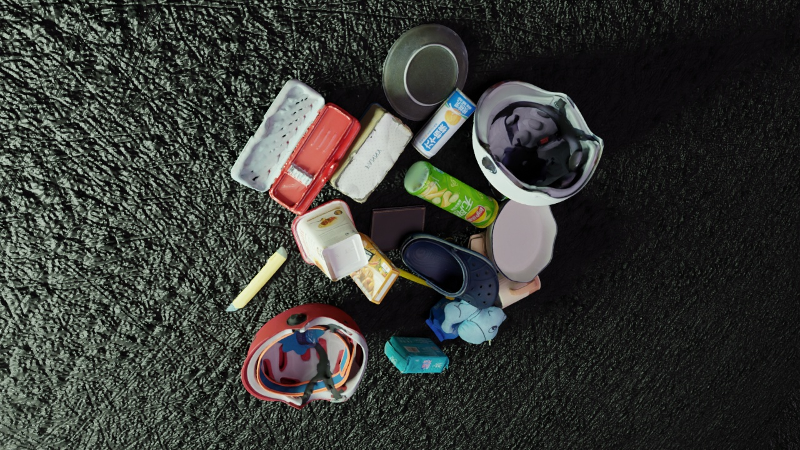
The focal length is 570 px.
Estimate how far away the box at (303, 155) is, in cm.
98.8
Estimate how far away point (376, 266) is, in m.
1.092
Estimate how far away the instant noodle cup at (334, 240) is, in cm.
106.1
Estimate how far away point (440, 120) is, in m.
1.058
